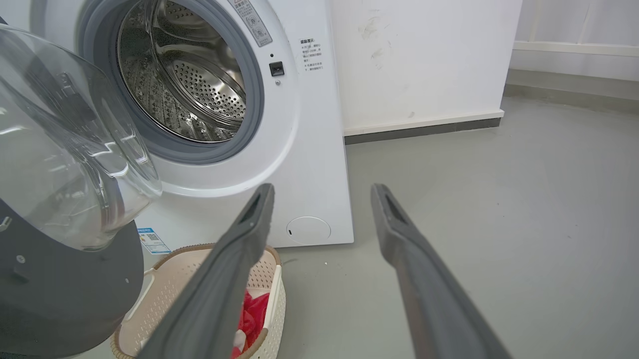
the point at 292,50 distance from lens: 15.5 inches
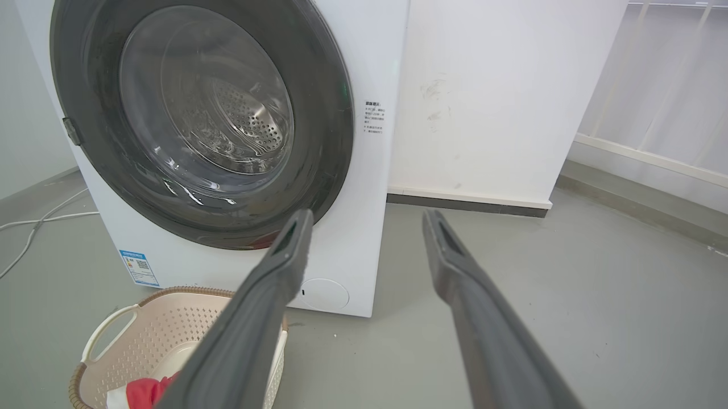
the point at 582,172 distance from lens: 56.1 inches
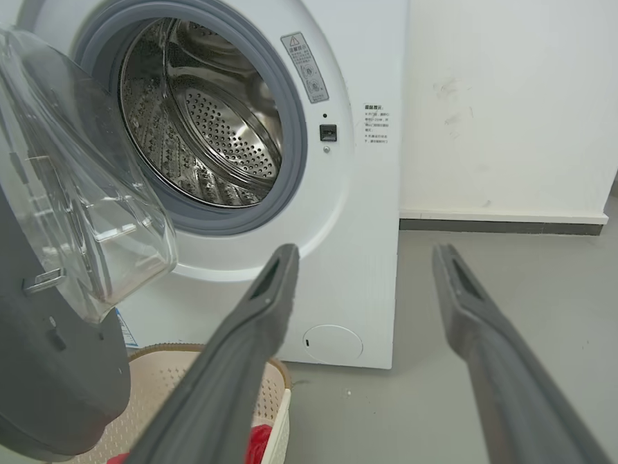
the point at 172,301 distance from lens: 26.6 inches
